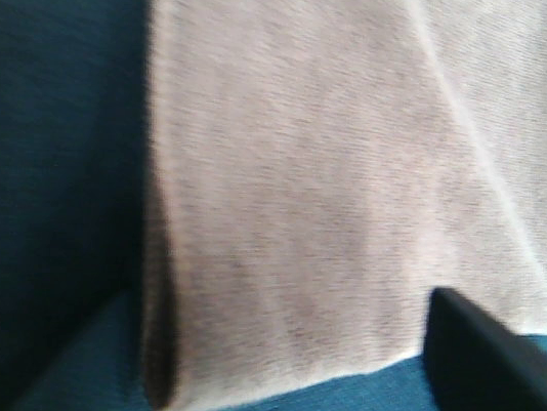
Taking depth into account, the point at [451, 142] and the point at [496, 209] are 3.6 cm apart.
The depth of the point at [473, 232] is 18.5 cm.
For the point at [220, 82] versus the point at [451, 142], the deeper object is the point at [451, 142].
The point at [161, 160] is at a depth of 11.9 cm.
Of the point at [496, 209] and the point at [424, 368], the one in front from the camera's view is the point at [424, 368].
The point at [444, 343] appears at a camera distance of 10.9 cm.
